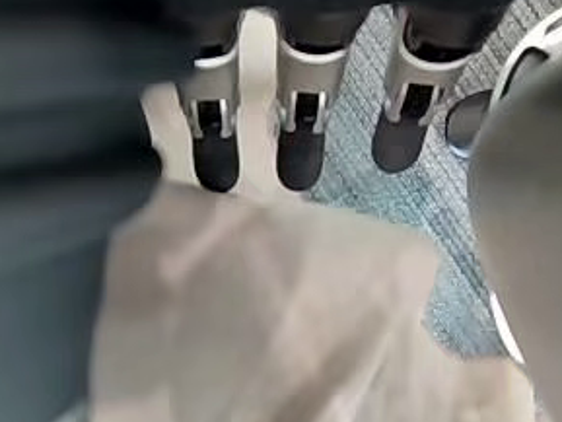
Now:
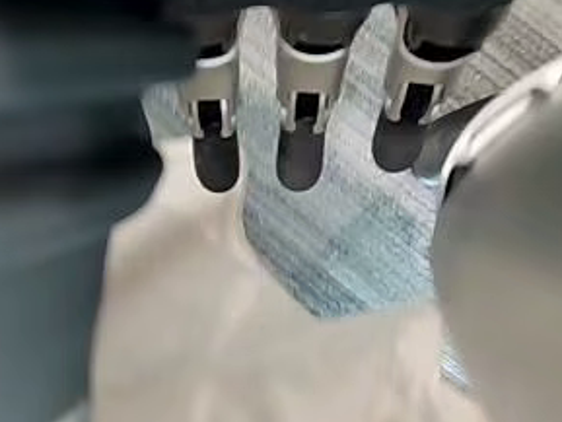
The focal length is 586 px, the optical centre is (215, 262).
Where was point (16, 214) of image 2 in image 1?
on the gripper
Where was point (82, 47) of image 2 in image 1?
on the gripper
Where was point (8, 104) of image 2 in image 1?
on the gripper
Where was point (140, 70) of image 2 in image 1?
on the gripper
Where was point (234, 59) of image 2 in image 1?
on the gripper
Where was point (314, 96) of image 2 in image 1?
on the gripper
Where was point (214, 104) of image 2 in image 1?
on the gripper
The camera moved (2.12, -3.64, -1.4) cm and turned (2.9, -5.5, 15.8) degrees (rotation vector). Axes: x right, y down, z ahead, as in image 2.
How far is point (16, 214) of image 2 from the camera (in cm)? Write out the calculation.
Match in image 1: it moves with the camera, so can't triangulate
Depth ≈ 5.6 cm
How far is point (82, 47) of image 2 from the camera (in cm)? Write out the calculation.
Match in image 1: it moves with the camera, so can't triangulate
Depth ≈ 5.4 cm
